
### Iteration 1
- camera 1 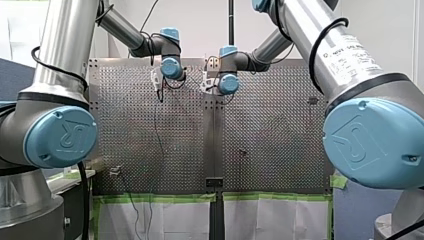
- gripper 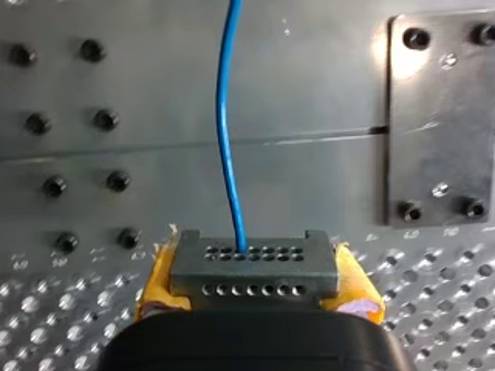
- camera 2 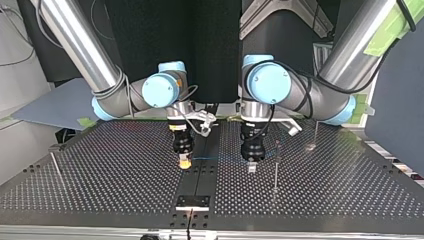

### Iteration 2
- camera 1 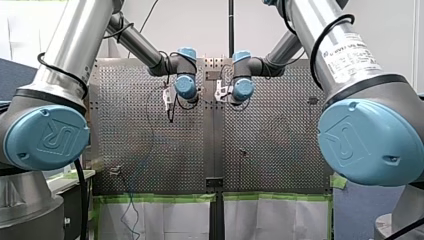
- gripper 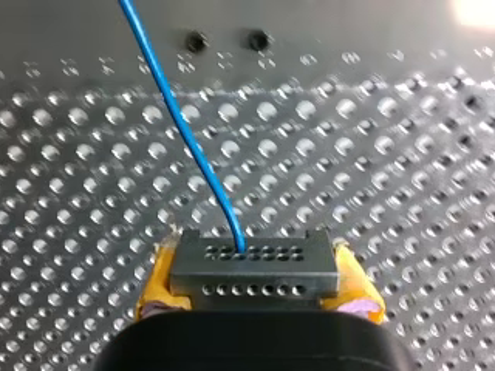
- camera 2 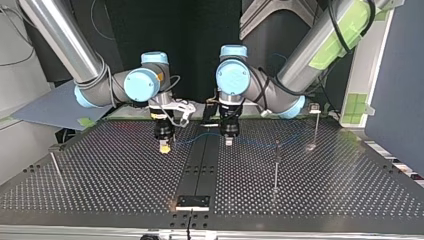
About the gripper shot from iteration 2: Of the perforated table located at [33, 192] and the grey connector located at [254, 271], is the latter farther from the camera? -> No
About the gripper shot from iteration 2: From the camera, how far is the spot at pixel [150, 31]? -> 22.8cm
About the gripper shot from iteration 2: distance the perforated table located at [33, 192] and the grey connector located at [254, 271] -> 20.1cm
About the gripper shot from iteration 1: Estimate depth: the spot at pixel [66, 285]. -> 24.2cm
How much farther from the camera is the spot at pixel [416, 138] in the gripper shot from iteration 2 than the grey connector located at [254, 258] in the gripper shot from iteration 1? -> 11.7cm
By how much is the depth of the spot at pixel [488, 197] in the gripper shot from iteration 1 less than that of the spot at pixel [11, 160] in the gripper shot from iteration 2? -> 3.4cm
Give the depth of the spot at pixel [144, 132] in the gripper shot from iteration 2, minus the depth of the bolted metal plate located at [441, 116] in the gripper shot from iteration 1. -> 3.3cm
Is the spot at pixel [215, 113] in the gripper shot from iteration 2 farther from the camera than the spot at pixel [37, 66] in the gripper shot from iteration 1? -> Yes
